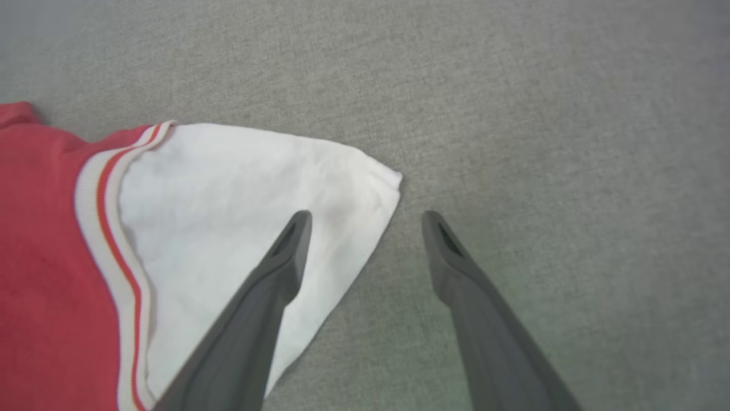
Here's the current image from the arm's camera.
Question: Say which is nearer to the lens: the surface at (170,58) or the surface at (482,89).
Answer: surface at (482,89)

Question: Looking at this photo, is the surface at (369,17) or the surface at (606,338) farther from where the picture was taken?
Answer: surface at (369,17)

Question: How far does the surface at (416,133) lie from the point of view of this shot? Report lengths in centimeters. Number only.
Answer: 13.2

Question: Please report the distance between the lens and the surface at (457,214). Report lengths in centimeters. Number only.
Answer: 12.3

